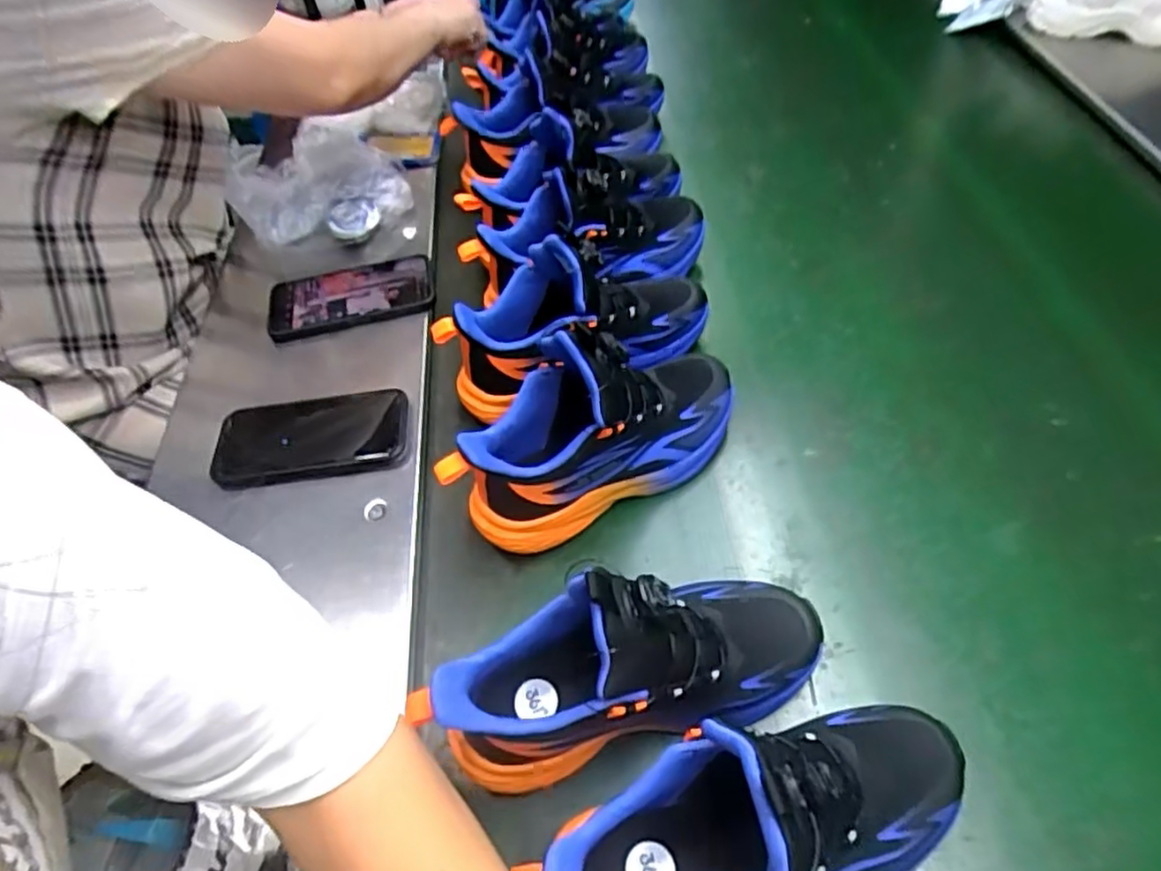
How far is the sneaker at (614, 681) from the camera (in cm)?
40.6
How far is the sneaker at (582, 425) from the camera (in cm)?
51.6
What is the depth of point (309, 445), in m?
0.583
